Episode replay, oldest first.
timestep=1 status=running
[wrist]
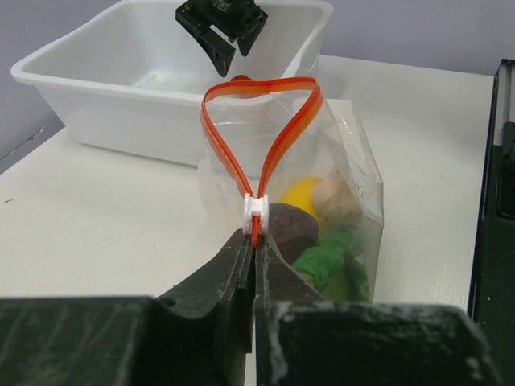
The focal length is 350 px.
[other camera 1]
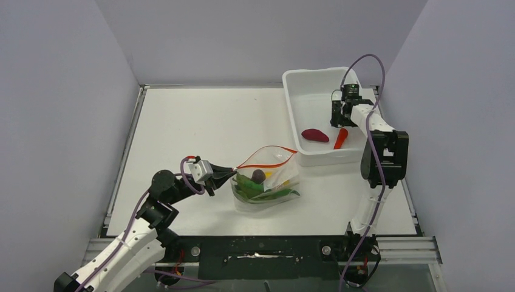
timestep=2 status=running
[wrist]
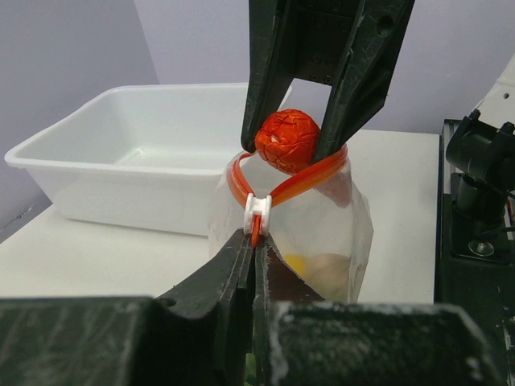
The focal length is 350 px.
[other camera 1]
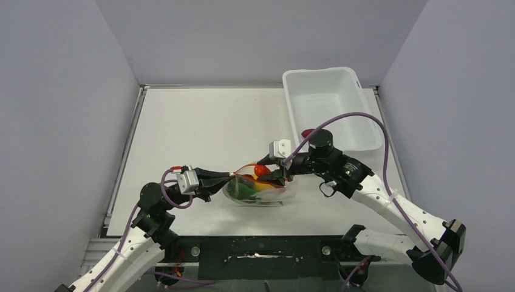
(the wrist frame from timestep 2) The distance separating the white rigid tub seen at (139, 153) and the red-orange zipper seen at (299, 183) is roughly 71 cm.
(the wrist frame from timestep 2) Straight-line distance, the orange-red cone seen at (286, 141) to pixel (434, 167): 53 cm.
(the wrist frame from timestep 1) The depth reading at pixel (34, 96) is 64 cm.
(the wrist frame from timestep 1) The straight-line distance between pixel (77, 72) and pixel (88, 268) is 36 cm.
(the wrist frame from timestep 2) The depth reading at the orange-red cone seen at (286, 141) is 19 cm.
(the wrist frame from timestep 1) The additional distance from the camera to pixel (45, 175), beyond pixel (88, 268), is 13 cm.
